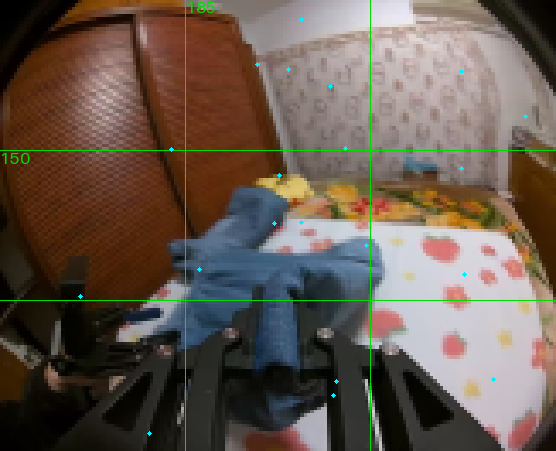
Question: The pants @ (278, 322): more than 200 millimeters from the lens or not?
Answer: Nope

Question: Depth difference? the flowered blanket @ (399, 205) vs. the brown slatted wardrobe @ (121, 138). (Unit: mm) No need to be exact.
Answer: ~431 millimeters

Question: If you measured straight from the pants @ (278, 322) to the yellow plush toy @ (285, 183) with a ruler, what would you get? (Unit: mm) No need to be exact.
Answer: ~1269 millimeters

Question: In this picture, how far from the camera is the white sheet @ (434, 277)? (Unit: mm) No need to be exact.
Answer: ~258 millimeters

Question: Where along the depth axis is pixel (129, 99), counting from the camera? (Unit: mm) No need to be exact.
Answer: ~595 millimeters

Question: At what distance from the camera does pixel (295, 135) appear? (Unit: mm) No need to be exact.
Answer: ~2169 millimeters

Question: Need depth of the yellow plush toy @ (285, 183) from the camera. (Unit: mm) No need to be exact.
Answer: ~1298 millimeters

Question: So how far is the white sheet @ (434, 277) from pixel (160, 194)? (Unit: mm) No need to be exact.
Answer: ~912 millimeters

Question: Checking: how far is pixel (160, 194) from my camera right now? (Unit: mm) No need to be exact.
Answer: ~795 millimeters

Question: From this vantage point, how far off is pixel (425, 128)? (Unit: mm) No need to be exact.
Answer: ~1407 millimeters

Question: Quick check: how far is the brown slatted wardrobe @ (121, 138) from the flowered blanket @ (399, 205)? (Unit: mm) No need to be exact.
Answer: ~1340 millimeters

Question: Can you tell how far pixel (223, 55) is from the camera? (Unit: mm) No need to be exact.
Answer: ~914 millimeters

